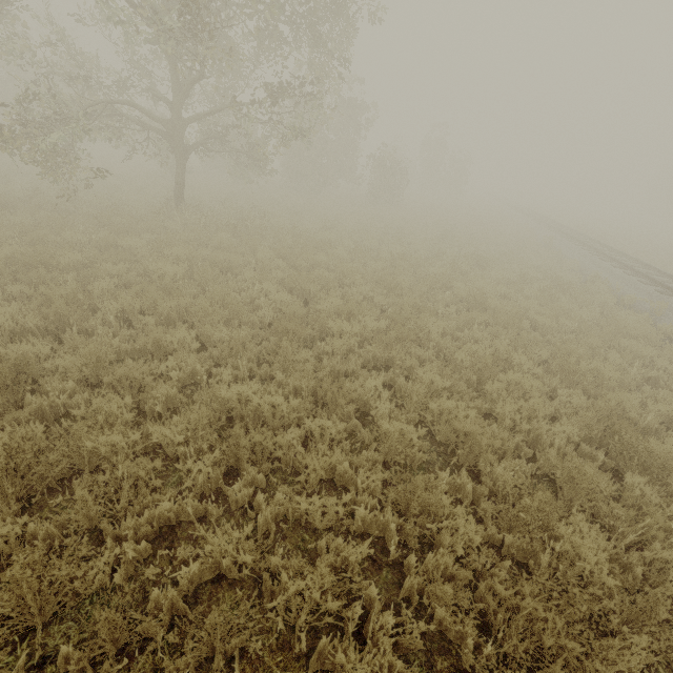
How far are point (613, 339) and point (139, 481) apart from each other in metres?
10.1

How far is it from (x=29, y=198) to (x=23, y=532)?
13.6 meters

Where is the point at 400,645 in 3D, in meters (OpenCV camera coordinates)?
(0.52, 2.51, 2.74)

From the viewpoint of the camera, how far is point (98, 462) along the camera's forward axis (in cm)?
378

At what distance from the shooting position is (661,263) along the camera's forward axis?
20.2m

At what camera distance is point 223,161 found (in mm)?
24703

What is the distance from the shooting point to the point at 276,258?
10117 millimetres

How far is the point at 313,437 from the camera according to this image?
451 centimetres

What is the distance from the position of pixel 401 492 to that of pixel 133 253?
9.27m

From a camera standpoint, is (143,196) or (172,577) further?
(143,196)

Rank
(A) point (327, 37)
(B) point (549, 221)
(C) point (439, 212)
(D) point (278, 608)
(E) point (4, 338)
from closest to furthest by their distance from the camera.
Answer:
(D) point (278, 608)
(E) point (4, 338)
(A) point (327, 37)
(C) point (439, 212)
(B) point (549, 221)

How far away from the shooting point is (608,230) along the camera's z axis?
31.6 metres

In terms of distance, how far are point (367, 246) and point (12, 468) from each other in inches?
475

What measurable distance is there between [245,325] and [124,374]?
8.97 ft

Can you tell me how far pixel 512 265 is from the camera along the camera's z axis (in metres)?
14.0

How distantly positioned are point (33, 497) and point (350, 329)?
195 inches

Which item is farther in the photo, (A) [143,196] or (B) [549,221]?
(B) [549,221]

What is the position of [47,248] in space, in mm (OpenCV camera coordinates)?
(-6521, -1984, 7602)

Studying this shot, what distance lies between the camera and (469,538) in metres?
3.62

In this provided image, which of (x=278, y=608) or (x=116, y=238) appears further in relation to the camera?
(x=116, y=238)

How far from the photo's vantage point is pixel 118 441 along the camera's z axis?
11.9 feet

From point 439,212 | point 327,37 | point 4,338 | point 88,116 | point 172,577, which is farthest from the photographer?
point 439,212
